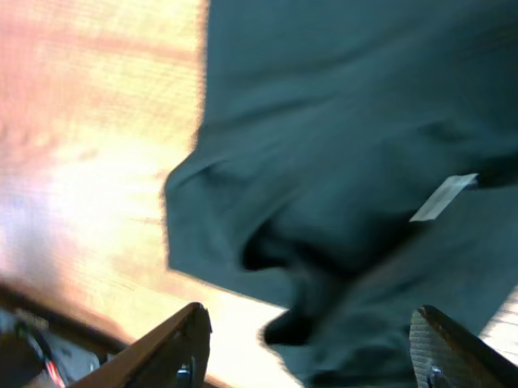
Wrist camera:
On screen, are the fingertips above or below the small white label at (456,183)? In the frame, the fingertips are below the small white label at (456,183).
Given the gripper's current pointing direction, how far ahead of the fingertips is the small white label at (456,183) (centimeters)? 11.3 centimeters from the fingertips.
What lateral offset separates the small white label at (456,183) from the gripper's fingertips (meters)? It comes to 0.083 meters right.
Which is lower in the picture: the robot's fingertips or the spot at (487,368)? In the picture, the spot at (487,368) appears lower than the robot's fingertips.
